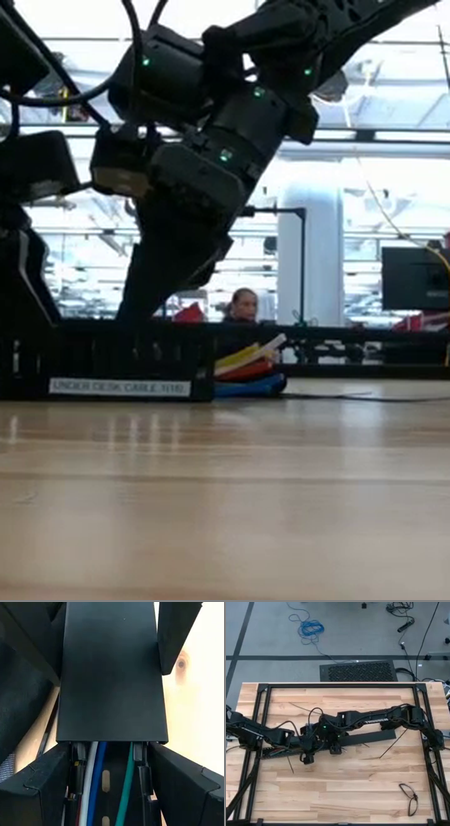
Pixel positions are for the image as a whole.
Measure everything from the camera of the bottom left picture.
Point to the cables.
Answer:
(97,773)

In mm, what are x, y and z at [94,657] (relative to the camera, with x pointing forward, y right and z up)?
(102, -9, 29)

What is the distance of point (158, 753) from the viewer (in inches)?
3.62

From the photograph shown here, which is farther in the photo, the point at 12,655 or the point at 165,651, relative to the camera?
the point at 12,655

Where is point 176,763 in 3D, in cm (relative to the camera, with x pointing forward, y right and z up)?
(8.0, 2.5, -1.9)

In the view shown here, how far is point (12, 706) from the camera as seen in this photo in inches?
5.28

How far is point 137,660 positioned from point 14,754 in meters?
0.10

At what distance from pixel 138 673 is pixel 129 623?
31 millimetres

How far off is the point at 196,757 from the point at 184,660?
0.07m

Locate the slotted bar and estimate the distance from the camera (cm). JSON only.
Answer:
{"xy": [115, 773], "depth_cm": 12.4}

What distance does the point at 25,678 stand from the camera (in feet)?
0.47

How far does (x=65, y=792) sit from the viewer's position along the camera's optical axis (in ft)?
0.28

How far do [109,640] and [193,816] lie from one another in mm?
86

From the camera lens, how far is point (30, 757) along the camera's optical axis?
0.448ft

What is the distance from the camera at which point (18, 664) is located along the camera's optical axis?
148mm

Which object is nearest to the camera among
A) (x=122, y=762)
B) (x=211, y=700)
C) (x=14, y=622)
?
(x=14, y=622)

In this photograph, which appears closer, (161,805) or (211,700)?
(161,805)

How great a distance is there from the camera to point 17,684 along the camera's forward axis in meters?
0.14

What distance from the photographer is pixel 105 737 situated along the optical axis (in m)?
0.09
